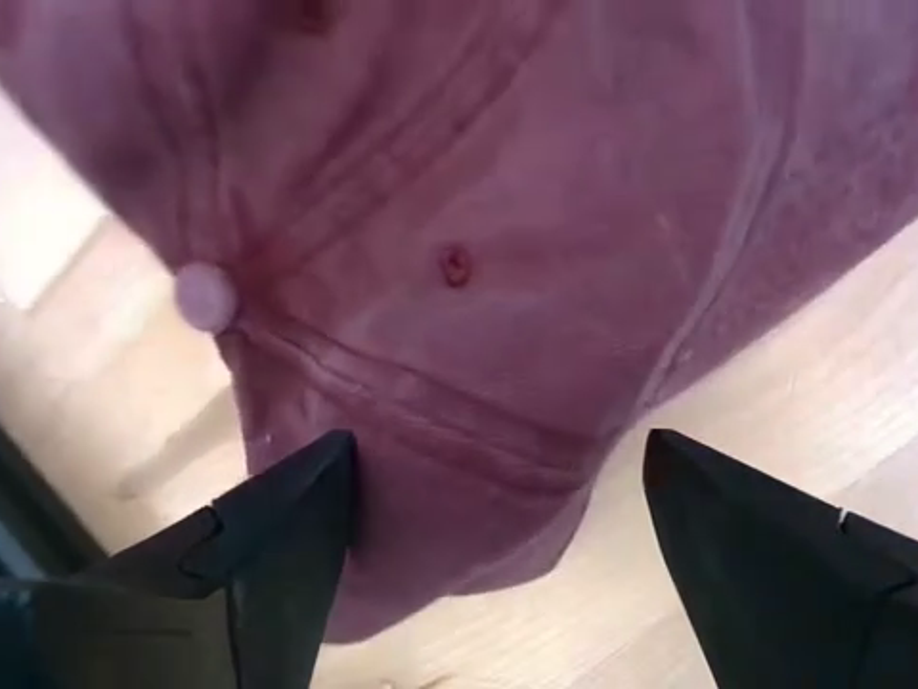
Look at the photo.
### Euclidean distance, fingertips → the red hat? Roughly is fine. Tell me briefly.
The gap from the gripper tips to the red hat is around 4 cm.

